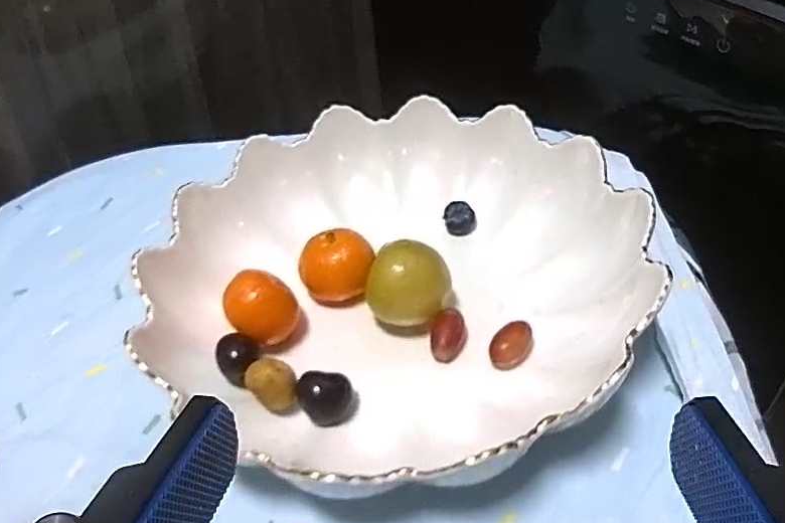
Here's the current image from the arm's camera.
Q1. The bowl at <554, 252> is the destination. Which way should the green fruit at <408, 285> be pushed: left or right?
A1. right

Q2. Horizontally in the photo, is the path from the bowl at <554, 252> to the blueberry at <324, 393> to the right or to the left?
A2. left

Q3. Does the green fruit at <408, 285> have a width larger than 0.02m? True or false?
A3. true

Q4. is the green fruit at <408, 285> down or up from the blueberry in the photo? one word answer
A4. up

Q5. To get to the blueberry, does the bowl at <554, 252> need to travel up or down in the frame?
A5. down

